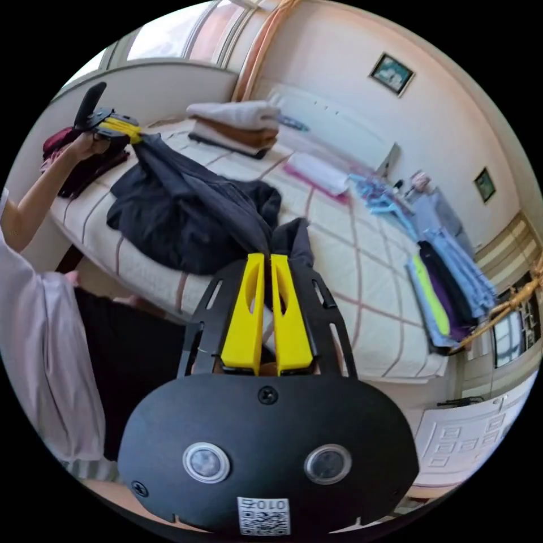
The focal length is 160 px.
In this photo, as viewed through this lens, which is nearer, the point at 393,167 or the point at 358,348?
the point at 358,348

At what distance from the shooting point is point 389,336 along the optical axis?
1.034 ft

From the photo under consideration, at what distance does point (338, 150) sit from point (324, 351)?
1.96 m

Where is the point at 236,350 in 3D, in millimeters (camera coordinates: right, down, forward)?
(-15, 32, 63)

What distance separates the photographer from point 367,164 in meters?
1.47

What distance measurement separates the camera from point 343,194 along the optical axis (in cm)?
54.5

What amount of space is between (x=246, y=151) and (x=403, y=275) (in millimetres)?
760

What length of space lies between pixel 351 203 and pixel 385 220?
24.3 centimetres

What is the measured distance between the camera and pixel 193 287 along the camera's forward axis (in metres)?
0.27

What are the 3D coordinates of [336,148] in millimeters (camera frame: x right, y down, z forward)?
(710, -1406, 1322)

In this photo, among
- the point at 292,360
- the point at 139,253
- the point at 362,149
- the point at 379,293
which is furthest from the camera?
the point at 362,149

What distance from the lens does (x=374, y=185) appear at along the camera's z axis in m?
0.74

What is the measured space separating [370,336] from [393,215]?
830 mm

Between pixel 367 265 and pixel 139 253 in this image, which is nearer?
pixel 139 253

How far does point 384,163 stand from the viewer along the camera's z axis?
136.8cm

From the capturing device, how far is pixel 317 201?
490 millimetres

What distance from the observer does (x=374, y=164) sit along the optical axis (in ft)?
4.72

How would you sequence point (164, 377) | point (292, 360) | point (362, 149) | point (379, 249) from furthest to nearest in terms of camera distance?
point (362, 149), point (379, 249), point (164, 377), point (292, 360)

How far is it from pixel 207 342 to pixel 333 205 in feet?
1.96

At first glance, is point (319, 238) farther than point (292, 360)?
Yes

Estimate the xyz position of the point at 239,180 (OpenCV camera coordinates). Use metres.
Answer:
(-0.098, -0.288, 0.422)

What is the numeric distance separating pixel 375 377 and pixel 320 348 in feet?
1.45

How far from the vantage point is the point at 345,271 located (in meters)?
0.36
